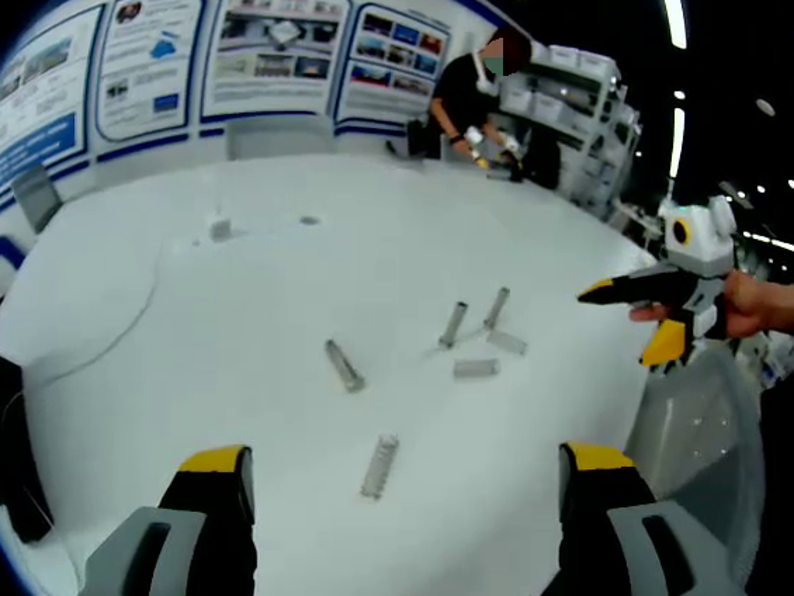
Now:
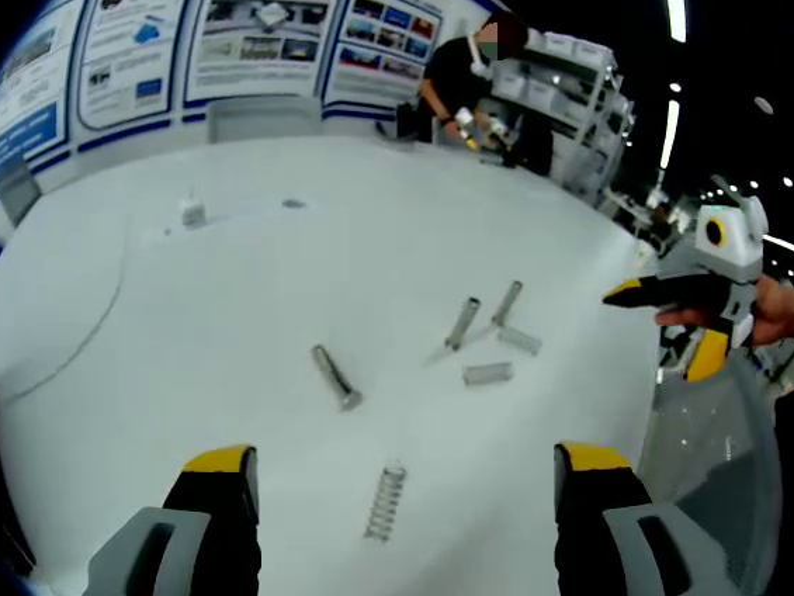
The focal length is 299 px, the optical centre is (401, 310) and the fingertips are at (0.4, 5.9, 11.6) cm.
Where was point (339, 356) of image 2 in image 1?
[347, 349]
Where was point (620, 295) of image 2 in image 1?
[593, 294]
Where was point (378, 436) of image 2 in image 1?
[378, 416]
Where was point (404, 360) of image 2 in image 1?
[403, 354]
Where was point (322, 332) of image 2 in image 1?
[333, 330]
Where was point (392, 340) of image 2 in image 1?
[394, 338]
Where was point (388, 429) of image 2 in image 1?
[386, 409]
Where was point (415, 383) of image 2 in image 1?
[411, 373]
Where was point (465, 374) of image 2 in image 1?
[455, 367]
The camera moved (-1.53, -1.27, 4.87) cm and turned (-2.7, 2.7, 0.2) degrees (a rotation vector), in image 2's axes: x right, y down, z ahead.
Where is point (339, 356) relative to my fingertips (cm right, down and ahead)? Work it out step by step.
Match in image 1: (347, 349)
Lens distortion: small
With the camera's turn undone = (347, 349) rotated by (2.7, -2.7, -0.2) degrees = (333, 335)
Parallax in y = 335 − 356 = -21 px
Pixels from centre = 335 − 310 = 25 px
Depth = (focal length × move down − pixels from centre × move ahead) / parallax = (299 × (-1.27) − 25 × 4.87) / (-21) = (-379.73 − 121.75) / (-21) = -501.48 / (-21) = 23.9 cm
Right of the camera ≈ -5.1 cm
Down from the camera ≈ 3.8 cm
From the fingertips = (right, down, depth) − fingertips = (-5.1, 3.8, 23.9) − (0.4, 5.9, 11.6) = (-5.5, -2.1, 12.3) cm
Is that point where the fingertips would close? no
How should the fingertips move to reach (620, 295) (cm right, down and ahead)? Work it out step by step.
Match in image 1: (593, 294)
Lens distortion: too large to triangulate
Estimated depth ≈ 24.7 cm
Right of the camera ≈ 22.5 cm
Down from the camera ≈ -1.5 cm
From the fingertips = (right, down, depth) − fingertips = (22.5, -1.5, 24.7) − (0.4, 5.9, 11.6) = (22.1, -7.4, 13.1) cm
Is that point where the fingertips would close? no
